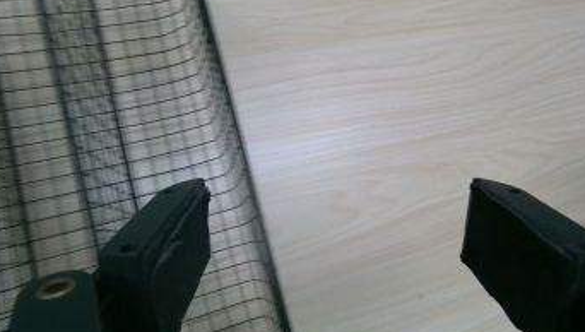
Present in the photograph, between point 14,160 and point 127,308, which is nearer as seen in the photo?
point 127,308

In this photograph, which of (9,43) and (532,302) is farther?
(9,43)

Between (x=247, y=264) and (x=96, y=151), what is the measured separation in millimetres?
146

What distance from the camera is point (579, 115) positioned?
41.2cm

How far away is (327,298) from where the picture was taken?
1.010 feet

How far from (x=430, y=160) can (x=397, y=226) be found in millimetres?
75

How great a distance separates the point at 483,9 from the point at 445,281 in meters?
0.297

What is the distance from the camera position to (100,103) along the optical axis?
296 mm

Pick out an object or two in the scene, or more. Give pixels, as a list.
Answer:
- basket mesh (65,101)

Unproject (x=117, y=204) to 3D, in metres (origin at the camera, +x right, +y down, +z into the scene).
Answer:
(-0.134, 0.030, 0.284)

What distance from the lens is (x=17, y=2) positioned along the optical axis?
0.296m

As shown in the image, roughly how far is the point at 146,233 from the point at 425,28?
0.388 metres

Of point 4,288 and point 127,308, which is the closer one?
point 127,308

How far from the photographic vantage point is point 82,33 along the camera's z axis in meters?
0.303

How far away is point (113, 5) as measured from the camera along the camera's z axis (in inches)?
12.31

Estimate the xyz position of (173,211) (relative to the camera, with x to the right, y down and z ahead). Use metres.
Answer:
(-0.026, 0.010, 0.080)

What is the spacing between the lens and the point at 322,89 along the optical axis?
1.128ft

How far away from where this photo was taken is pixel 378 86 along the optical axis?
359 millimetres
